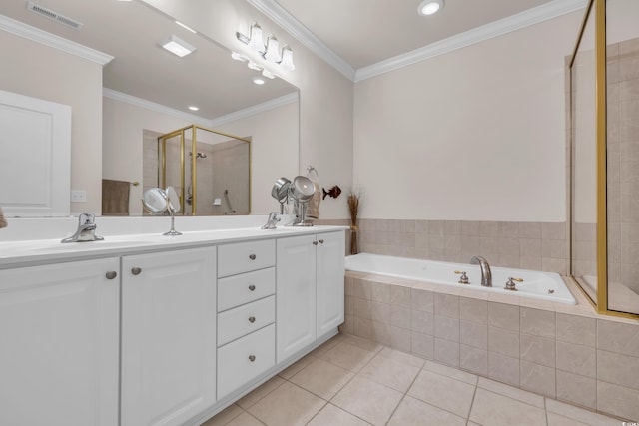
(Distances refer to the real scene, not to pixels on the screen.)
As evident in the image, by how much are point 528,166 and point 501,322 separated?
1327mm

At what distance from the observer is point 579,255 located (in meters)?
1.79

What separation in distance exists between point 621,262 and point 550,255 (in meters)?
0.66

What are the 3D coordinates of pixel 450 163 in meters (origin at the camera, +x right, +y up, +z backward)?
(1.19, 0.45, -2.49)

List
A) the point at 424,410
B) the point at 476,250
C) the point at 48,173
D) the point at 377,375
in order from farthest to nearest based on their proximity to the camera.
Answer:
the point at 476,250 > the point at 377,375 > the point at 424,410 > the point at 48,173

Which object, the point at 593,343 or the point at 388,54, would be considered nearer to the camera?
the point at 593,343

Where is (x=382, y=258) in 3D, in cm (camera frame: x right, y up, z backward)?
(64, -46, -276)

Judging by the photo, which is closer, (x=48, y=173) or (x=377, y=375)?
(x=48, y=173)

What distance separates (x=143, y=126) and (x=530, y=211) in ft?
8.87

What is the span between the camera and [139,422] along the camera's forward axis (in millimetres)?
937

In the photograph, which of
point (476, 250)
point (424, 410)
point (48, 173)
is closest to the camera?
point (48, 173)

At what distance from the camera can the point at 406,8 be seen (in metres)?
2.07

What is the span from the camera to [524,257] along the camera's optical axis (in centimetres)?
216

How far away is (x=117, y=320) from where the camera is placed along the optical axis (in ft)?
2.89

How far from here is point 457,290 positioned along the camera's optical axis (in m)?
1.72

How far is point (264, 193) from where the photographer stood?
2078mm

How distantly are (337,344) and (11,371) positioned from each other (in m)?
1.64

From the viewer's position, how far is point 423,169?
8.60ft

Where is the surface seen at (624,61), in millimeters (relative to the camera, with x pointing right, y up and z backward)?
(1715, 853, -1546)

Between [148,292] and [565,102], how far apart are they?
286cm

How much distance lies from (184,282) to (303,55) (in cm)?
216

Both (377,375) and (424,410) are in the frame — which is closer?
(424,410)

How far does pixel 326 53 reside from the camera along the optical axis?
8.56 ft
